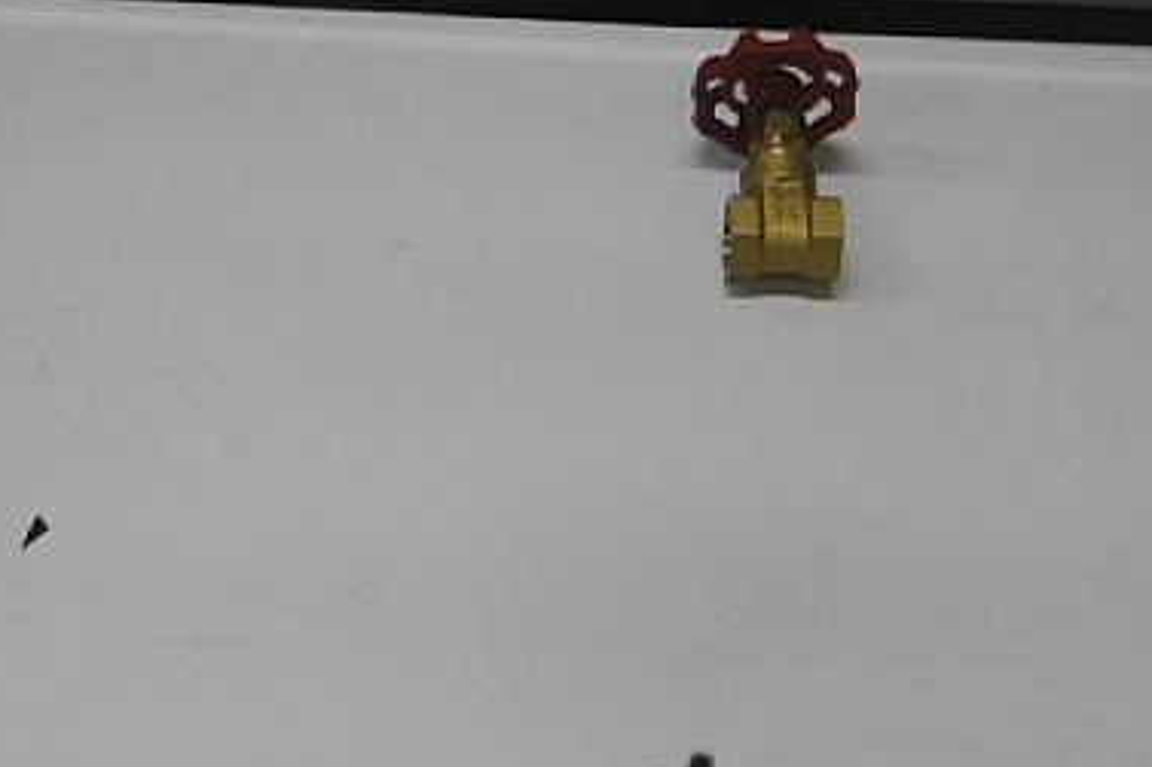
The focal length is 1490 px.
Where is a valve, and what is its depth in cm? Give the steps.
Location: (771, 96)
Opposite edges: (776, 38), (776, 273)
Apparent span = 273 - 38 = 235 px
Real span ≈ 7.2 cm
Depth = focal length * real span / apparent span = 1490 * 7.2 / 235 = 45.7 cm
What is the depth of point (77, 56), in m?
0.50
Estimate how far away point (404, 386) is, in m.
0.42
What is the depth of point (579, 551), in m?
0.39
